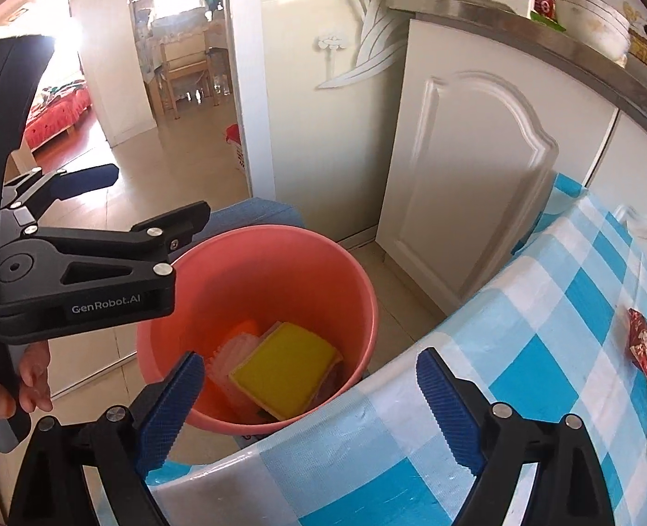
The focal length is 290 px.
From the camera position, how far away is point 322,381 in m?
0.324

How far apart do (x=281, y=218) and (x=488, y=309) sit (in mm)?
310

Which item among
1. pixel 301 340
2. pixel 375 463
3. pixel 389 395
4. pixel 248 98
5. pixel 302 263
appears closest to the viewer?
pixel 375 463

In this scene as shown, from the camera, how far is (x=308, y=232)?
0.297 m

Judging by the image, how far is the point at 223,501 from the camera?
0.085m

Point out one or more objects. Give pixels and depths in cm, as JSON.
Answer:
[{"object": "bucket", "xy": [357, 284], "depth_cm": 27.0}]

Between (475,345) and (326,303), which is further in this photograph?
(326,303)

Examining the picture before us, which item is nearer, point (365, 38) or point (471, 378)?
point (471, 378)

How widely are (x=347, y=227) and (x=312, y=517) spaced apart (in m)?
0.840

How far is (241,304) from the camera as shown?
15.02 inches

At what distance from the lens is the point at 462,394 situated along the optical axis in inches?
2.98

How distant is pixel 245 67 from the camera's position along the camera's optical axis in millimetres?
374

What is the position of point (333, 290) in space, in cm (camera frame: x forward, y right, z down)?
(31.2, 1.1, 3.0)

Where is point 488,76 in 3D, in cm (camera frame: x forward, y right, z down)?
(33.0, 26.9, -30.5)

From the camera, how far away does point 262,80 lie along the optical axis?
407 mm

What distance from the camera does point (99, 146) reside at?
179.5cm

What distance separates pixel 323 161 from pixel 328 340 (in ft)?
1.471

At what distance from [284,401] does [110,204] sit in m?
1.533
